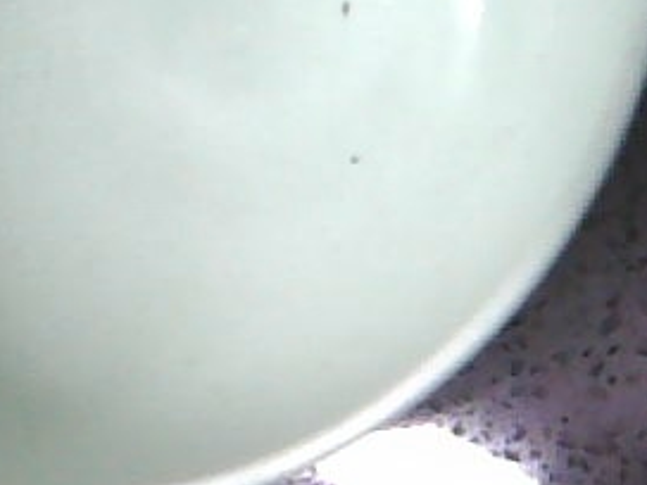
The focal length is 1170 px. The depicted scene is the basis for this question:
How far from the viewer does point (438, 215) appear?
0.528 ft

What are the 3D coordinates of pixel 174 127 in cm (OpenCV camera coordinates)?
(-2.3, -1.8, 18.6)

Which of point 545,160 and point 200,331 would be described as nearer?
point 545,160

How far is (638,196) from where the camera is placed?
0.169 metres

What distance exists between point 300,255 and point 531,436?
0.043 m

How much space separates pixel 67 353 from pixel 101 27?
54 millimetres

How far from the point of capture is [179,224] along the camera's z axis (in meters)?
0.182

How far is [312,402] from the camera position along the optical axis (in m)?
0.132

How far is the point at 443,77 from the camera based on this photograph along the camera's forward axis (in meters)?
0.174

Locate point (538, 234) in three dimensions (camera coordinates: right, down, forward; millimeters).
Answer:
(21, -1, 114)

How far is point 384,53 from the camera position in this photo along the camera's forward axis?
178mm

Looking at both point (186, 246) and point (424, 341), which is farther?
point (186, 246)

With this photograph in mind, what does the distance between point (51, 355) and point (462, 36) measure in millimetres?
74

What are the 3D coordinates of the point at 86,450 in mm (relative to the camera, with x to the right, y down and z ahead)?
(-27, 24, 140)

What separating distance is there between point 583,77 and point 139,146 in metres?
0.082

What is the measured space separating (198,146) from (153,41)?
1.8 centimetres

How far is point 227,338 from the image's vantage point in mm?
164

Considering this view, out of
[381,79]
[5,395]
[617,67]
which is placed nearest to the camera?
[617,67]

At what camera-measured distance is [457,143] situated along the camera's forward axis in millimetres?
168

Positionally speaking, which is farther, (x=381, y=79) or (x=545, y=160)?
(x=381, y=79)

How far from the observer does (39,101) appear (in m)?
0.189

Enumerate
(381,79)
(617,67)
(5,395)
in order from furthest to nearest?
(381,79)
(5,395)
(617,67)

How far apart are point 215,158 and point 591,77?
0.246 ft
